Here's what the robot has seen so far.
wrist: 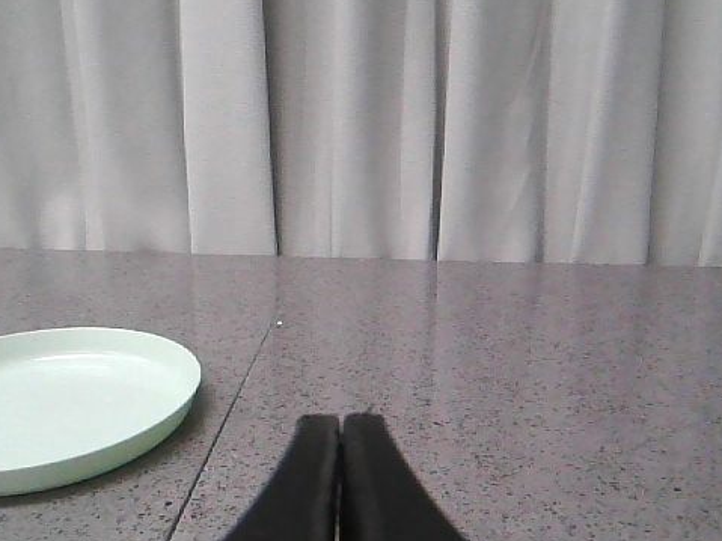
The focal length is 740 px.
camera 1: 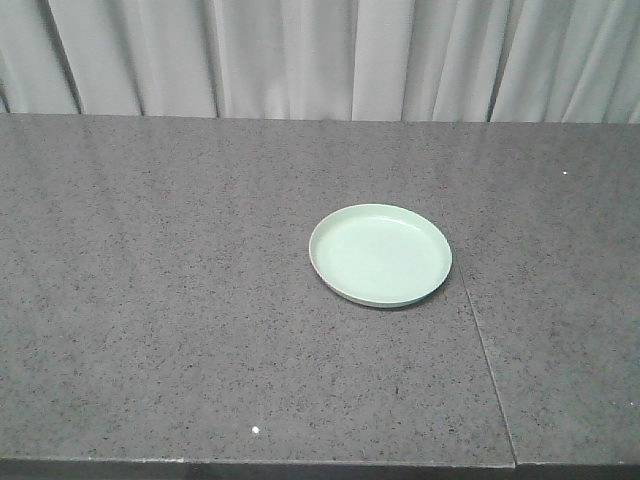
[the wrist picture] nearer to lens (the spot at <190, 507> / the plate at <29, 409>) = the spot at <190, 507>
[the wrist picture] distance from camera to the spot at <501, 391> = 470 mm
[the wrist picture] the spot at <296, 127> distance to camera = 742 mm
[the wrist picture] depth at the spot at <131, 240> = 775 mm
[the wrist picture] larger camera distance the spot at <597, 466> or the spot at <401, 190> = the spot at <401, 190>
